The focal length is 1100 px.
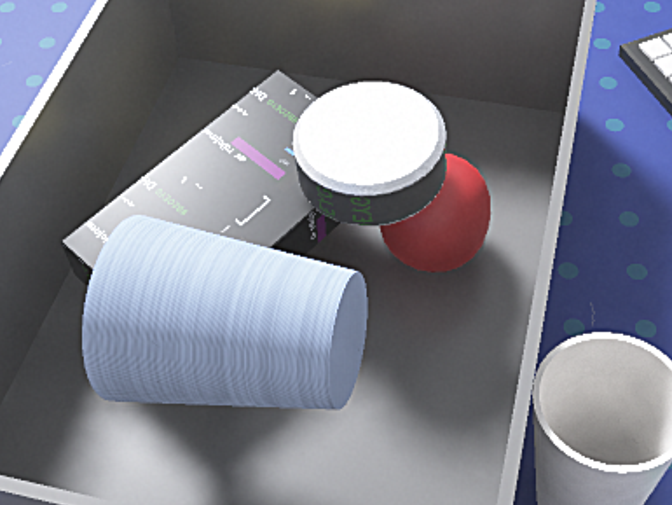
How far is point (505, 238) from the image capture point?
69.6 centimetres

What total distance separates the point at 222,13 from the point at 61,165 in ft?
0.593

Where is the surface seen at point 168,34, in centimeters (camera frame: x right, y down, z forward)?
(-12.0, -15.7, 78.5)

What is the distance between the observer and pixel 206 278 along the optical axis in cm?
49.9

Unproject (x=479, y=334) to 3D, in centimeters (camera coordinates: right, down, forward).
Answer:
(8.4, 4.8, 65.4)

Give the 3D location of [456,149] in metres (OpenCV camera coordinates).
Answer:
(0.082, -0.070, 0.745)

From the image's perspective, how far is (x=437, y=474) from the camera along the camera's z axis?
0.601 m

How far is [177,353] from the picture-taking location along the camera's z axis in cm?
49.7

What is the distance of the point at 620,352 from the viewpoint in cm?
53.5

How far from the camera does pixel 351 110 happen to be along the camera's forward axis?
616 millimetres

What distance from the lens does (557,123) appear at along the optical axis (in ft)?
2.478

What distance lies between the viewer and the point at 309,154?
0.599m

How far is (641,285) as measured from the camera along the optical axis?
673mm
